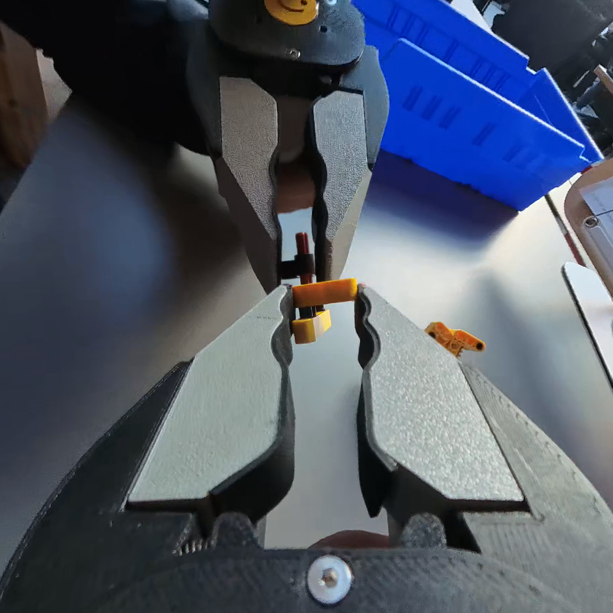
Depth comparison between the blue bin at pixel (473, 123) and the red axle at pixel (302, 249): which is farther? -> The blue bin is the farther one.
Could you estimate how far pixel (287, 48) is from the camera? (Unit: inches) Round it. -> Pixel (287, 48) sits about 7 in away.
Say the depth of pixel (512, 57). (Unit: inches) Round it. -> That's 20 in.
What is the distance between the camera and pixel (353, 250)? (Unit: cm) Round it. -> Somewhere near 32 cm.
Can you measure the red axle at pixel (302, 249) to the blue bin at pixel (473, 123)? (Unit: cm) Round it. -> I get 34 cm.
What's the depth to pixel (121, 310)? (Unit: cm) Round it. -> 21 cm, roughly.
